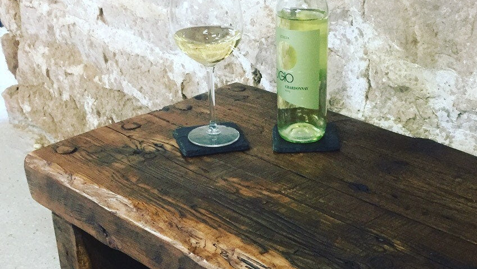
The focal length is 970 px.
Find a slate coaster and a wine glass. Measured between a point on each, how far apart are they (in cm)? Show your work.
Slate coaster: pixel (206, 150), depth ≈ 128.1 cm
Wine glass: pixel (206, 36), depth ≈ 123.6 cm
Gap across the image ≈ 14.1 cm
Depth gap = 128.1 - 123.6 = 4.5 cm
Distance = √(gap across the image² + depth gap²) = √(14.1² + 4.5²) = 14.8 cm
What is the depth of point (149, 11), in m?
1.726
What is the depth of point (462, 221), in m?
1.145
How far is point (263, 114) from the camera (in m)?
1.414
